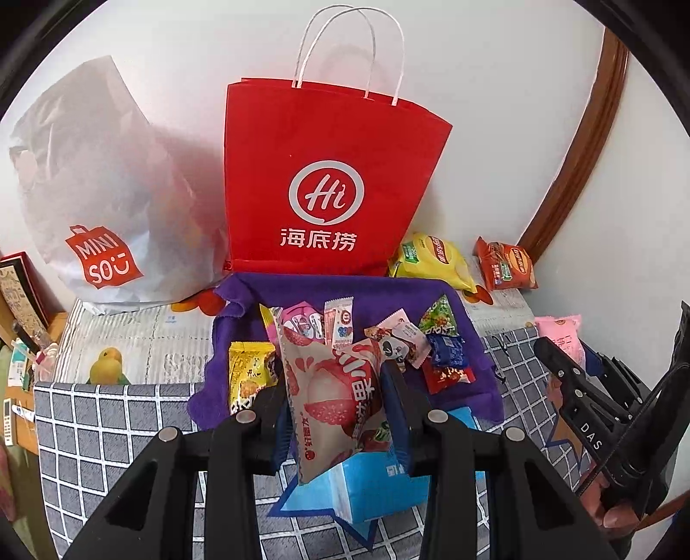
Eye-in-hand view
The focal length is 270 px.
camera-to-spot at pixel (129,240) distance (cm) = 21
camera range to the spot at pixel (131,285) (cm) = 25
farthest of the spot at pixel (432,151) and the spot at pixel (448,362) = spot at pixel (448,362)
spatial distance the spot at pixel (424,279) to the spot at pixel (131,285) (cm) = 42
